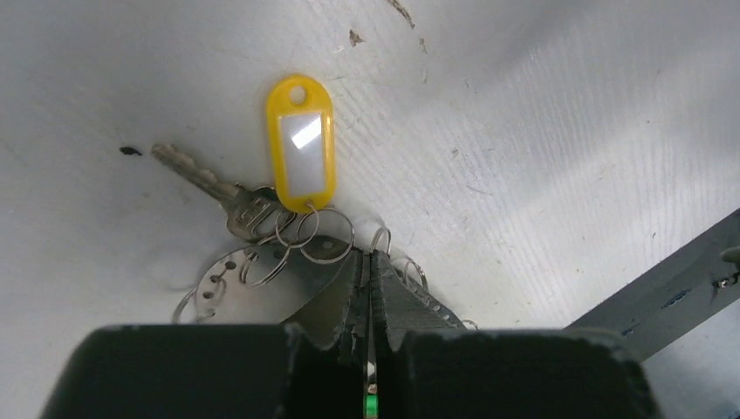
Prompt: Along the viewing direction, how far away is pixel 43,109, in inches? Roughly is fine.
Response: 4 inches.

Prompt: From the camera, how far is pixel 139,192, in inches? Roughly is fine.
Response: 5 inches.

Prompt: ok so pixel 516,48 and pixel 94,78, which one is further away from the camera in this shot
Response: Pixel 516,48.

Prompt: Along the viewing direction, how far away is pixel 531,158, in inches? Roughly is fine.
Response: 7 inches.

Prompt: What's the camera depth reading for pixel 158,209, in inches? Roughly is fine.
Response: 5 inches.

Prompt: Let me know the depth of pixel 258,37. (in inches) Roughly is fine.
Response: 4 inches.

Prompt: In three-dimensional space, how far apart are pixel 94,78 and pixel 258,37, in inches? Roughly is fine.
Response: 2 inches.

